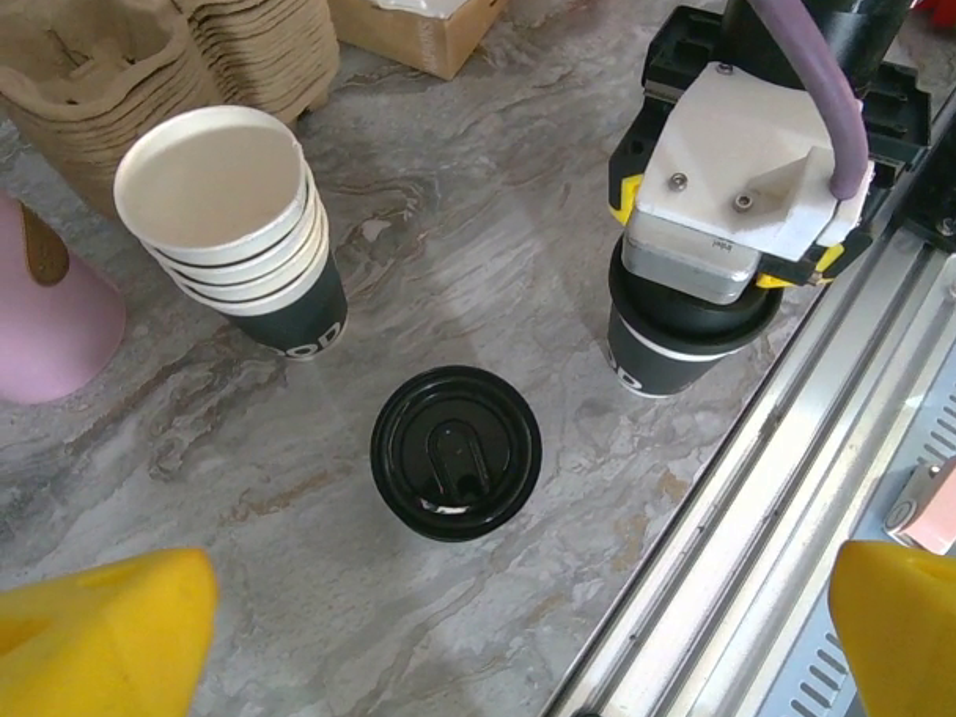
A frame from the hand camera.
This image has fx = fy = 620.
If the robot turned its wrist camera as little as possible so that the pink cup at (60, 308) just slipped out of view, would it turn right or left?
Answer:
right
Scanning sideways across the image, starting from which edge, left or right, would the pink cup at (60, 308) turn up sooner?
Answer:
left
